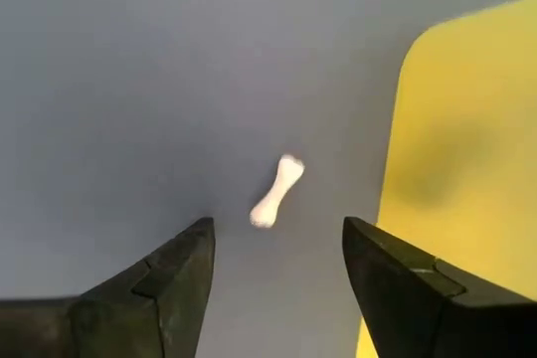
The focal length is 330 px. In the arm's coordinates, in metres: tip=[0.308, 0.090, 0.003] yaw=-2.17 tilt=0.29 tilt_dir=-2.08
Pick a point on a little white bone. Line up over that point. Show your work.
Little white bone: pixel (276, 191)
Spot straight below the gripper: (275, 222)
Offset right in the image ≈ -0.001 m
Offset up in the image ≈ 0.014 m
Image right, in the arm's axes = (cos(yaw), sin(yaw)) = (cos(-2.17), sin(-2.17)) = (-0.564, -0.826)
Image up, in the arm's axes = (-sin(yaw), cos(yaw)) = (0.826, -0.564)
Move = offset right · image right + offset up · image up = -0.001 · (-0.564, -0.826) + 0.014 · (0.826, -0.564) = (0.012, -0.007) m
Target = tip + move = (0.308, 0.090) + (0.012, -0.007) = (0.320, 0.083) m
Length of the move = √(0.012² + (-0.007)²) = 0.014 m
Lined up before moving (within 0.02 m)? 0.014 < 0.02, so yes
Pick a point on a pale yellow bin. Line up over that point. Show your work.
Pale yellow bin: pixel (473, 148)
Spot straight below the gripper: (275, 222)
Offset right in the image ≈ 0.046 m
Offset up in the image ≈ 0.032 m
Image right, in the arm's axes = (cos(yaw), sin(yaw)) = (cos(-2.17), sin(-2.17)) = (-0.564, -0.826)
Image up, in the arm's axes = (-sin(yaw), cos(yaw)) = (0.826, -0.564)
Move = offset right · image right + offset up · image up = 0.046 · (-0.564, -0.826) + 0.032 · (0.826, -0.564) = (0.000, -0.056) m
Target = tip + move = (0.308, 0.090) + (0.000, -0.056) = (0.308, 0.034) m
Length of the move = √(0.000² + (-0.056)²) = 0.056 m
Lined up before moving (within 0.02 m)? 0.056 ≥ 0.02, so no
